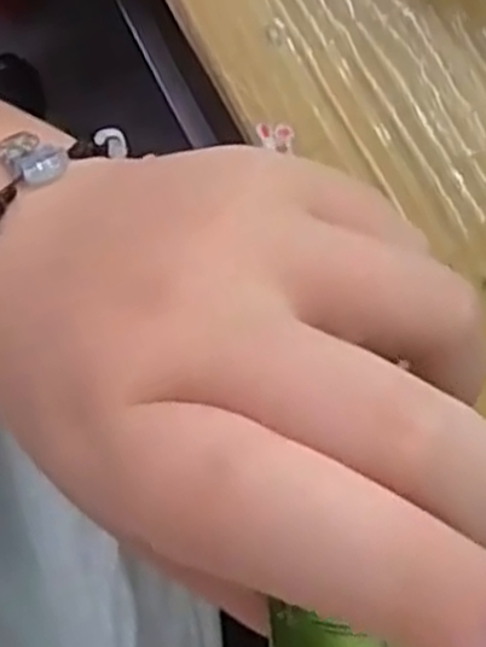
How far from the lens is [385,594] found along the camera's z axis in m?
0.113

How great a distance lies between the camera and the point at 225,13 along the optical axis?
0.262 m

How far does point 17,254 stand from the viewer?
7.66 inches

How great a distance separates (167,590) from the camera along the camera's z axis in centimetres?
37.6

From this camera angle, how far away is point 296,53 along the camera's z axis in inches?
10.11

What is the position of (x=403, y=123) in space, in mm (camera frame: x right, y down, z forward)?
(47, -59, 248)

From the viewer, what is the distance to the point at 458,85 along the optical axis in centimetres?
24.9

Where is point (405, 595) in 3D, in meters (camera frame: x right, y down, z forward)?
(0.021, 0.033, 0.113)

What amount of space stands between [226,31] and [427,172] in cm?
7.7

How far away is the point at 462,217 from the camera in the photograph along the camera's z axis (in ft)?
0.799

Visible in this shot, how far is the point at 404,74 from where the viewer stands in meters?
0.250

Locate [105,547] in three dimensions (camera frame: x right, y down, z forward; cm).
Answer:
(-4.8, 7.9, 33.5)

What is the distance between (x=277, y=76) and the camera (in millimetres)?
260
